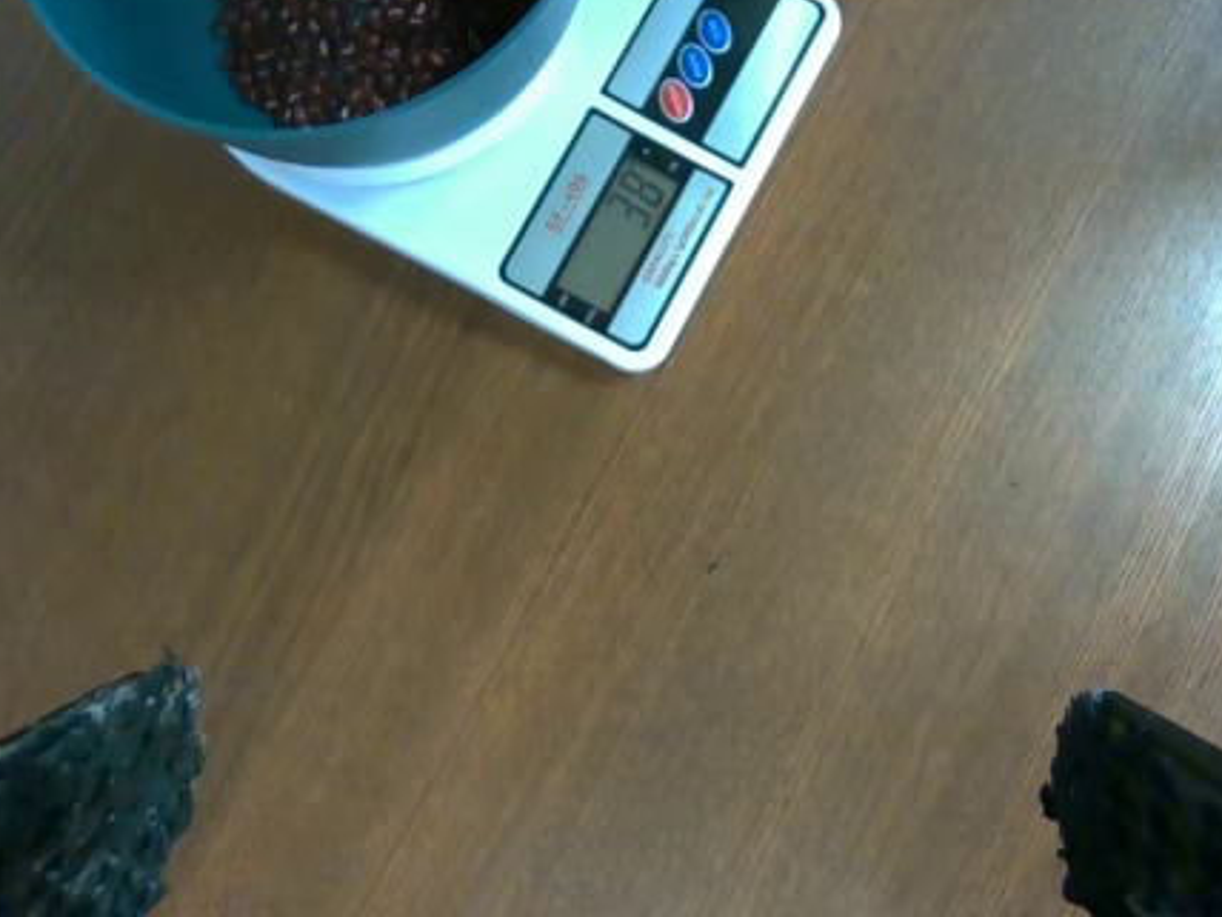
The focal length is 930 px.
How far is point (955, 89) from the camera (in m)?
0.337
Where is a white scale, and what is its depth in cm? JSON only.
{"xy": [572, 212], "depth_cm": 31.5}
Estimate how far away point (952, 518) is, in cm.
31.3
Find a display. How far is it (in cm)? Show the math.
Location: (635, 204)
Endpoints: (582, 297), (655, 168)
Size in pixels = √((655 - 582)² + (297 - 168)²) = 148 px
Physical size ≈ 5.2 cm
Depth = focal length · physical size / size in pixels = 930 · 5.2 / 148 = 32.7 cm
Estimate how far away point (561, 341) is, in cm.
32.8
